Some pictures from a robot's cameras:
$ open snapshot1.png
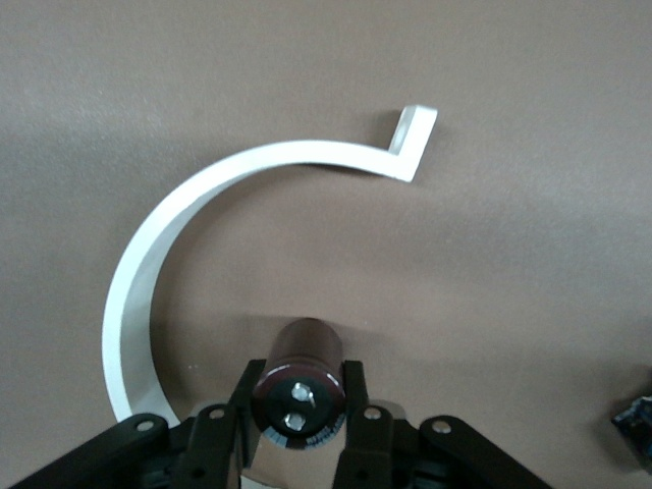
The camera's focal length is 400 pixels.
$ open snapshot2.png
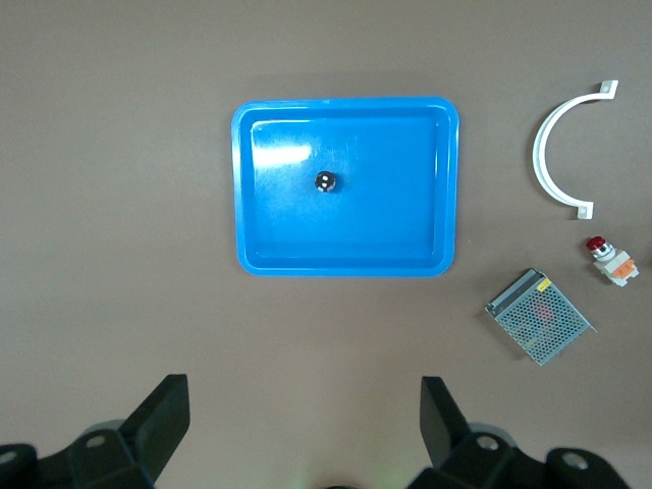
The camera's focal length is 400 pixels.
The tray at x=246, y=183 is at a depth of 61 centimeters.
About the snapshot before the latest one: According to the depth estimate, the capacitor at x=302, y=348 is 14 centimeters from the camera.
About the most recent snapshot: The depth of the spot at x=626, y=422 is 67 centimeters.
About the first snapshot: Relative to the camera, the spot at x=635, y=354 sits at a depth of 17 centimeters.
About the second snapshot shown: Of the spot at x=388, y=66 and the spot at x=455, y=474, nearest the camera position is the spot at x=455, y=474.
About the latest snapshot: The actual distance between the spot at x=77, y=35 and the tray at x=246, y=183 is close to 34 centimeters.
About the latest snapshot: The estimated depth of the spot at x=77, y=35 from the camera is 60 centimeters.
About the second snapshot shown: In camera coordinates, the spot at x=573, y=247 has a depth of 62 centimeters.
